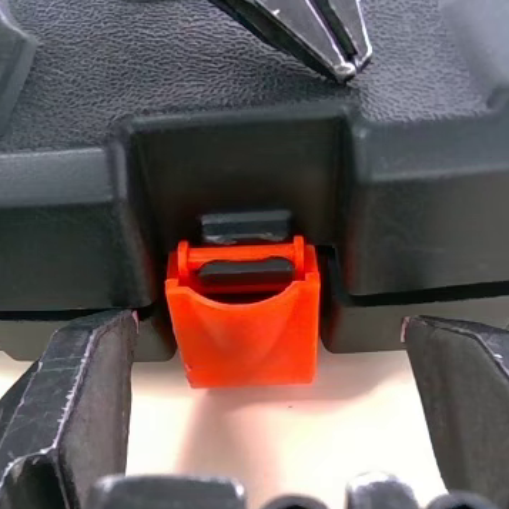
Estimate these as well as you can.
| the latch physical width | 1.1 inches |
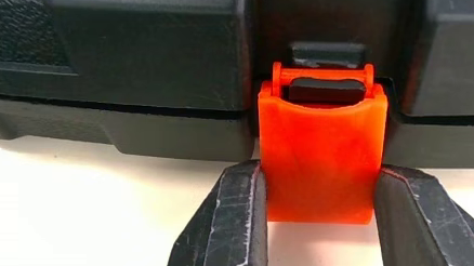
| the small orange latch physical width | 1.1 inches |
